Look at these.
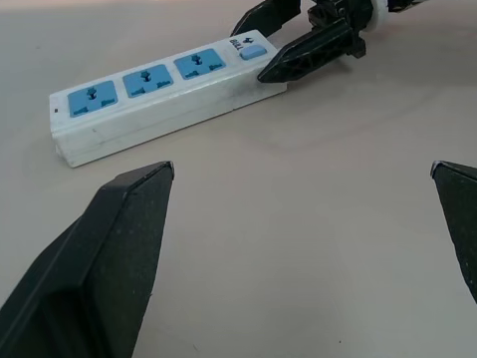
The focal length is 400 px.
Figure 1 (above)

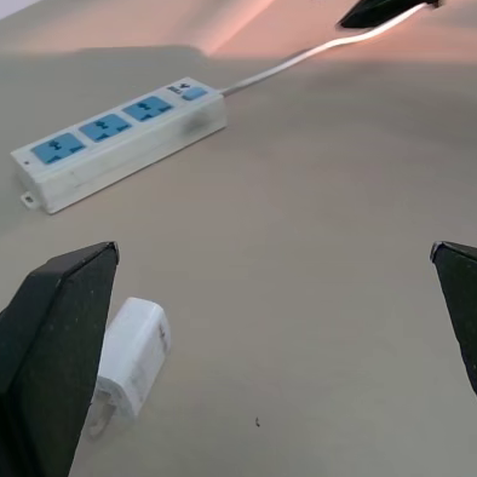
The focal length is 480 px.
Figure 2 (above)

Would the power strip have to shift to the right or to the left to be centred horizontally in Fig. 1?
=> right
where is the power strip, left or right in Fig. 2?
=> left
